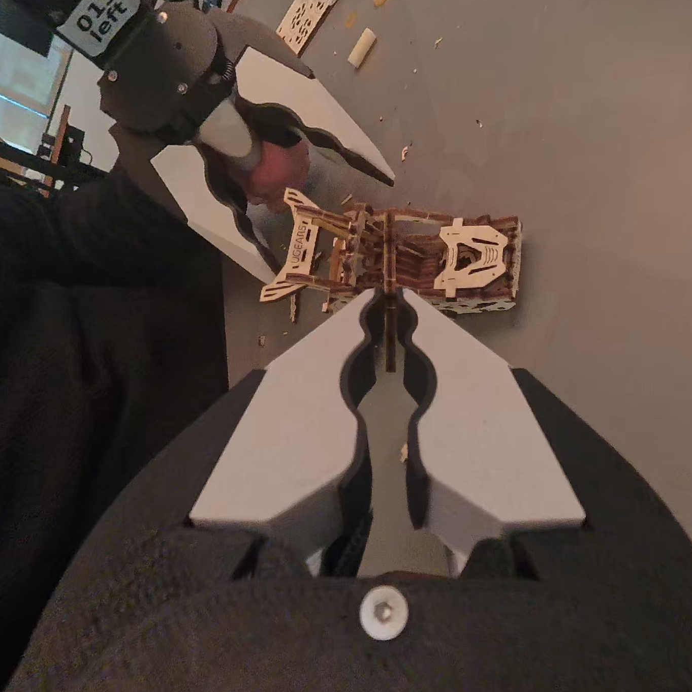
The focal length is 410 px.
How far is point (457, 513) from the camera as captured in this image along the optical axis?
0.068 metres

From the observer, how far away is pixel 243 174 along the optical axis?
0.878 feet

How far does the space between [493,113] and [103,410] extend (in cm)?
31.6

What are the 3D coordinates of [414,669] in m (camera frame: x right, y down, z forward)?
(0.008, 0.035, 0.046)

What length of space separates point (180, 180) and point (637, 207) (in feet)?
0.699

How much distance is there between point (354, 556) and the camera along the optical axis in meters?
0.214

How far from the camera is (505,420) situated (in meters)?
0.079

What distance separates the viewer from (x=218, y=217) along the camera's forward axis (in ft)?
0.701

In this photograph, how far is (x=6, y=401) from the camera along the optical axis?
290 mm

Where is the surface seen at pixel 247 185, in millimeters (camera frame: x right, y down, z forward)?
(-63, -107, 275)

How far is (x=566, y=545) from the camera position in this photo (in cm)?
5.9

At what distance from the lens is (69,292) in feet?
1.210

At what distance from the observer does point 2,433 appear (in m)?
0.279

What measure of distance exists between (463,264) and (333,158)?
0.129 metres

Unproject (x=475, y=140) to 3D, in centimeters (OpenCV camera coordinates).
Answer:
(7.0, -10.9, 20.6)
